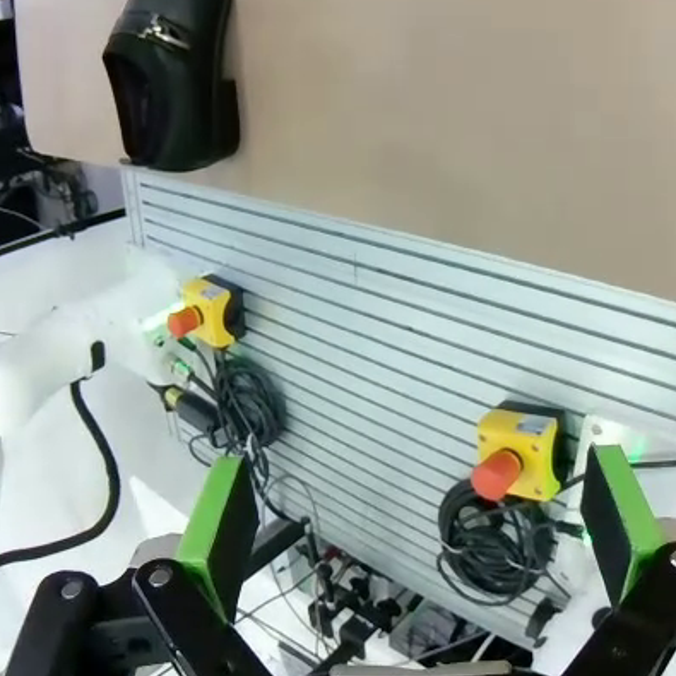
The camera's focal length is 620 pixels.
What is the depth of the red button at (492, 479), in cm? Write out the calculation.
True span ≈ 5.1 cm
Edge pixels: (478, 494), (517, 455)
Apparent span = sqrt((517 - 478)^2 + (494 - 455)^2) = 55 px
Depth = focal length * true span / apparent span = 620 * 5.1 / 55 = 57.5 cm
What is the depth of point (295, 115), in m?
0.490
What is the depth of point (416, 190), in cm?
44.4
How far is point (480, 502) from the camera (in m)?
0.682
